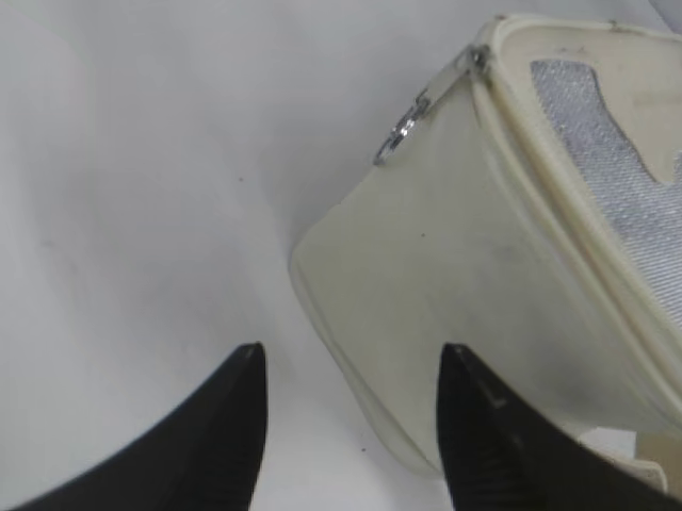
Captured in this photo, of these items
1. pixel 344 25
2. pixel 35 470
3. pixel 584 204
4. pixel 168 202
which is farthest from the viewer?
pixel 344 25

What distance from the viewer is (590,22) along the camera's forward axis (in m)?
0.195

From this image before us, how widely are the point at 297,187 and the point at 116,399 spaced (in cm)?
14.1

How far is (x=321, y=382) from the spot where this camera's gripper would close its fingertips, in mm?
126

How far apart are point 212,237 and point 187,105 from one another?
0.080 m

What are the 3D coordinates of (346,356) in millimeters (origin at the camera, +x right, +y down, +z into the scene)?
(3, 56, 248)

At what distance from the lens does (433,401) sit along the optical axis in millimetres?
210

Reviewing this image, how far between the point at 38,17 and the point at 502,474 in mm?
295

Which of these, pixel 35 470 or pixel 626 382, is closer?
pixel 626 382

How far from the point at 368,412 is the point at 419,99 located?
0.144 meters

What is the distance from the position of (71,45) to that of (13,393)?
0.568 feet

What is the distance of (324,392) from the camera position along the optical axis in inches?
9.45

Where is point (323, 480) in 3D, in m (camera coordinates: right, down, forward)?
(-0.007, 0.102, 0.221)

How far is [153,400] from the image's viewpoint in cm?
20.6

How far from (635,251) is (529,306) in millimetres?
33

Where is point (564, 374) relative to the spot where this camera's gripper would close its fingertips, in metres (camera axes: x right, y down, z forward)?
(0.063, 0.005, 0.037)

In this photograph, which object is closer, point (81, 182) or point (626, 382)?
point (626, 382)

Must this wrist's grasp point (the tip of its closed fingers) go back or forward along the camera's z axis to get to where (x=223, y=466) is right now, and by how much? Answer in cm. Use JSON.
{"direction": "back", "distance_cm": 3.6}

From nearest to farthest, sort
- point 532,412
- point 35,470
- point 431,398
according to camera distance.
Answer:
point 532,412 → point 35,470 → point 431,398

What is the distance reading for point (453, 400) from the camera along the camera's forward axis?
0.345 ft

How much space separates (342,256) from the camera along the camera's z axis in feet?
0.749

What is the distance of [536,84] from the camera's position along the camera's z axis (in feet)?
0.553

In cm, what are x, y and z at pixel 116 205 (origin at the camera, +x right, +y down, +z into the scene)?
(-10.1, -1.5, 23.7)

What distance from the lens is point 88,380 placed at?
19.9 cm

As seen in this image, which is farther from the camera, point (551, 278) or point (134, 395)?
point (134, 395)

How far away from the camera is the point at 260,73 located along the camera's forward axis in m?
0.319

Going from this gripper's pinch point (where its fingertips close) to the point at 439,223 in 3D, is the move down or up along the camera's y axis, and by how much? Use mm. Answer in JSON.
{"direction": "up", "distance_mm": 40}
